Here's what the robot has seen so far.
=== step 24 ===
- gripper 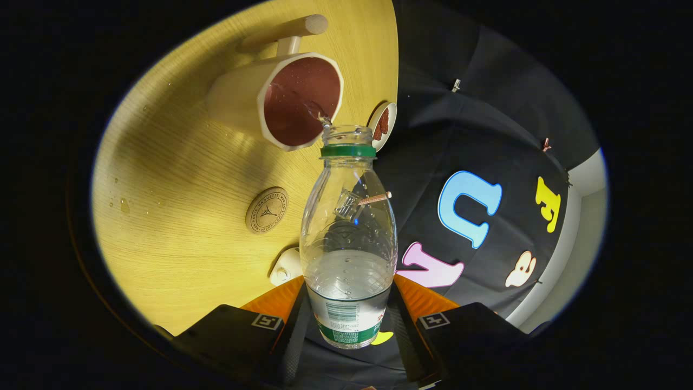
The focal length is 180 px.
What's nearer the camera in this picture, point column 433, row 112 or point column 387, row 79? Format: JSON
{"answer": "point column 387, row 79"}
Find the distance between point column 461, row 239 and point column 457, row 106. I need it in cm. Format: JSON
{"answer_cm": 72.6}
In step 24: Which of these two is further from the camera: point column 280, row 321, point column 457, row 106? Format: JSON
{"answer": "point column 457, row 106"}
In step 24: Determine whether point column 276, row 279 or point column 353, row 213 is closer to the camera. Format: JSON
{"answer": "point column 353, row 213"}
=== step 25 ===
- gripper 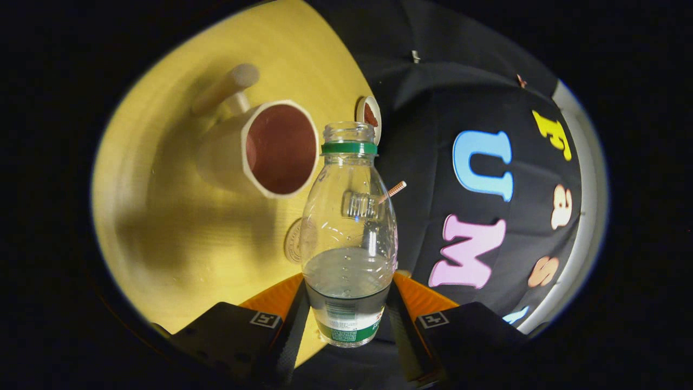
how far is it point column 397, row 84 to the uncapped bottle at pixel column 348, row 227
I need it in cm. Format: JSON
{"answer_cm": 92.4}
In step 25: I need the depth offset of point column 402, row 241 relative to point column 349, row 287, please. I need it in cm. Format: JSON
{"answer_cm": 57.1}
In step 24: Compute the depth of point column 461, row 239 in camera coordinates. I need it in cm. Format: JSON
{"answer_cm": 60.0}
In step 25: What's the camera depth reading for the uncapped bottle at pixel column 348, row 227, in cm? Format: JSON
{"answer_cm": 8.9}
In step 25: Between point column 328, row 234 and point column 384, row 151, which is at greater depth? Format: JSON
{"answer": "point column 384, row 151"}
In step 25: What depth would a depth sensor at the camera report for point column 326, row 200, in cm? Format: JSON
{"answer_cm": 9.1}
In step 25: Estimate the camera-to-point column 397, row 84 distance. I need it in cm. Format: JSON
{"answer_cm": 66.8}
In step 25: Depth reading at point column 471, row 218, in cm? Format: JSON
{"answer_cm": 56.8}
